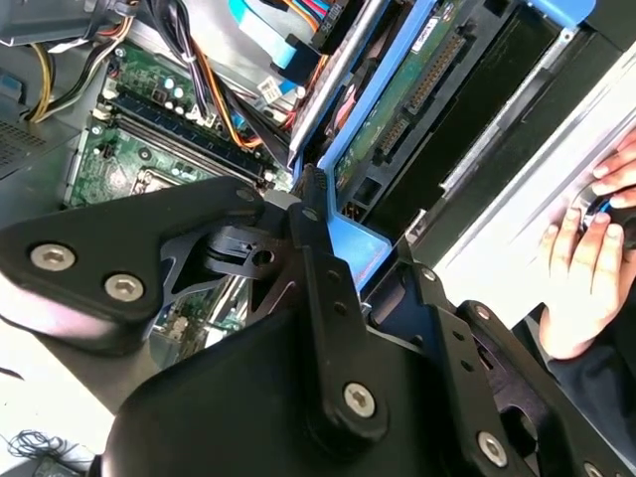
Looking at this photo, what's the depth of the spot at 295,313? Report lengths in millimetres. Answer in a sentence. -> The estimated depth of the spot at 295,313 from the camera is 83 mm.
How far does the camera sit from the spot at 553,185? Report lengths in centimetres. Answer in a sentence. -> The camera sees the spot at 553,185 at a depth of 39 cm.
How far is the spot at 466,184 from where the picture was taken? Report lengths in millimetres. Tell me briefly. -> The spot at 466,184 is at a depth of 203 mm.
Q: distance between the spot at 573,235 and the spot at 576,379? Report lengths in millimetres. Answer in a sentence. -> The vector from the spot at 573,235 to the spot at 576,379 has a length of 281 mm.
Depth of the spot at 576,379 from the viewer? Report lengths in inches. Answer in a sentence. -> The camera sees the spot at 576,379 at a depth of 22 in.
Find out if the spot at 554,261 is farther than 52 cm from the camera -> No
